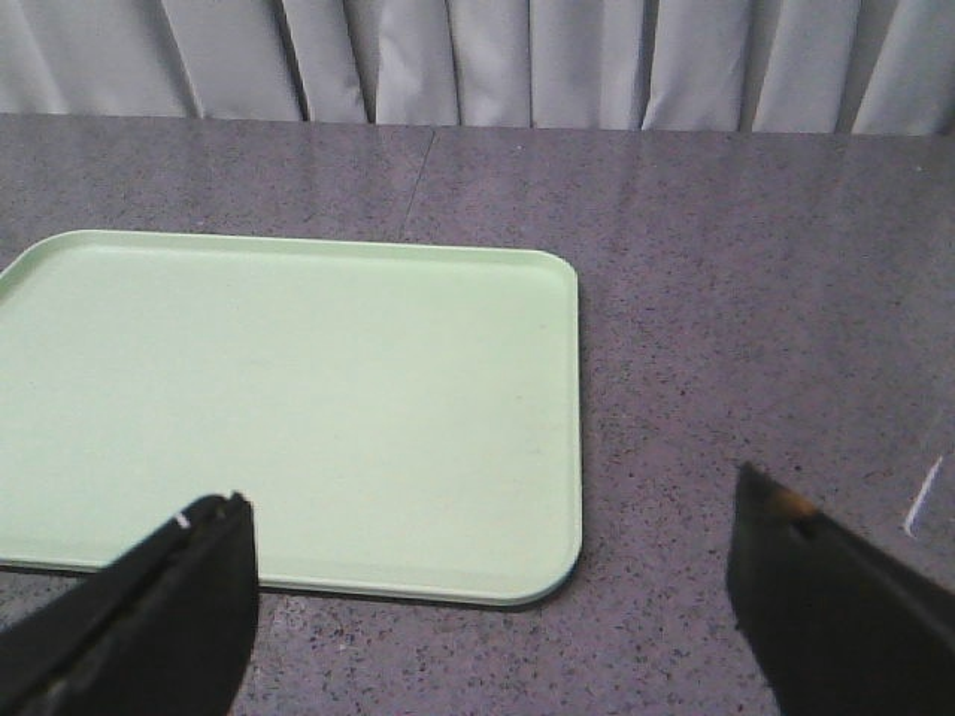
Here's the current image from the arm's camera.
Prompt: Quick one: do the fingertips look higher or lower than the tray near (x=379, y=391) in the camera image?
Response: Lower.

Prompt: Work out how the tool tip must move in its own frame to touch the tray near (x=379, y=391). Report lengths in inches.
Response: 2.2 in left, 3.8 in down, 10.6 in forward.

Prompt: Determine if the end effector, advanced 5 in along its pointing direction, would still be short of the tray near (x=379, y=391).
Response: Yep.

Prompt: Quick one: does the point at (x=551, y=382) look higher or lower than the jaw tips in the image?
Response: Higher.

